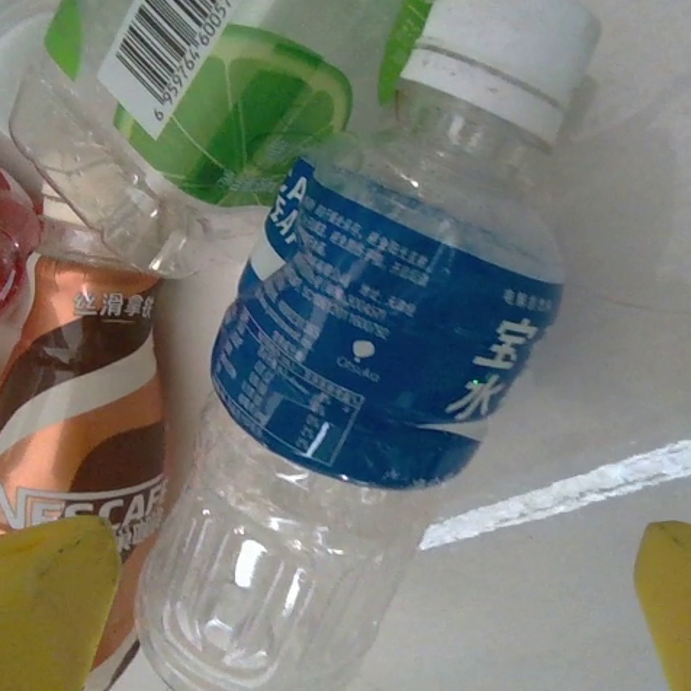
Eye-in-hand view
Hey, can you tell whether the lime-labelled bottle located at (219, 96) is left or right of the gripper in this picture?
left
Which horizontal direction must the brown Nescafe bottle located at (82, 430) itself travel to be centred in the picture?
right
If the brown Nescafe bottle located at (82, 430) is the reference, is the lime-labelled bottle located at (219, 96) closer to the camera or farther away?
closer
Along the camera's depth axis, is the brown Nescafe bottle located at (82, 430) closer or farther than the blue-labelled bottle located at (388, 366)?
farther
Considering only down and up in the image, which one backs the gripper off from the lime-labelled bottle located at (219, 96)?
down
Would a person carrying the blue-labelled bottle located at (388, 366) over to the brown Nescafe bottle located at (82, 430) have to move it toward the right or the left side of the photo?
left
